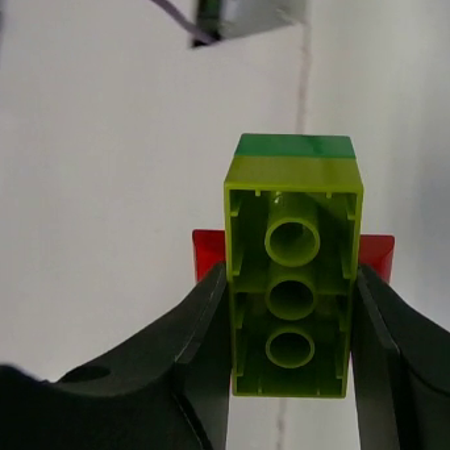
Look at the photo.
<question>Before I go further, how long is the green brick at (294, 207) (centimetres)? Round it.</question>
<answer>It comes to about 7 cm.</answer>
